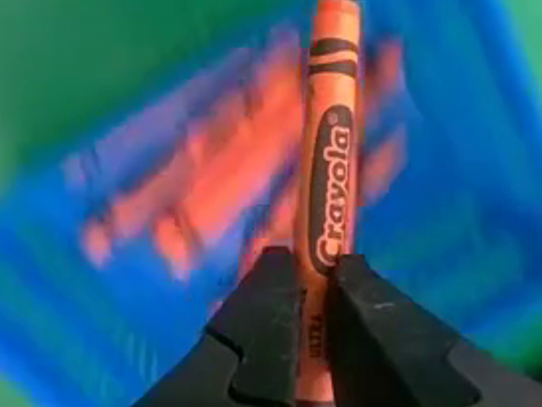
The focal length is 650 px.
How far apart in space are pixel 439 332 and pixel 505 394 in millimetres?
14

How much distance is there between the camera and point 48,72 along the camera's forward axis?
19.2cm

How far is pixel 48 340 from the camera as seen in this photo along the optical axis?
7.08 inches

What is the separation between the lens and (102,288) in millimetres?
214

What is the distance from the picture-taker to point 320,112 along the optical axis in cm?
10.5

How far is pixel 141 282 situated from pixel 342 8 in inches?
5.39

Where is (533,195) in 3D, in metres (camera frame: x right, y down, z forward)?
(0.079, -0.003, 0.194)

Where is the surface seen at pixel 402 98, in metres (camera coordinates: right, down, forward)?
(0.042, -0.034, 0.207)

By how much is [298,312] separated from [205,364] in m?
0.019

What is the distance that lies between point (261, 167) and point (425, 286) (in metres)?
0.071

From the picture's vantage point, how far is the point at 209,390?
0.063 m

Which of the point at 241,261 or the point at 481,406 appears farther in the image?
the point at 241,261

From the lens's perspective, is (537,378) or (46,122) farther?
(537,378)

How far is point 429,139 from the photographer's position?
21.4 centimetres

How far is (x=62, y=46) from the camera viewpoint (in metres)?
0.189

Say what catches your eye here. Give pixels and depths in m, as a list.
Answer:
- orange crayon [328,165]: 0.103 m
- blue basket [229,223]: 0.213 m

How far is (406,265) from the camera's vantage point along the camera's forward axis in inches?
8.82

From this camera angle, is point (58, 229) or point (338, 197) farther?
point (58, 229)
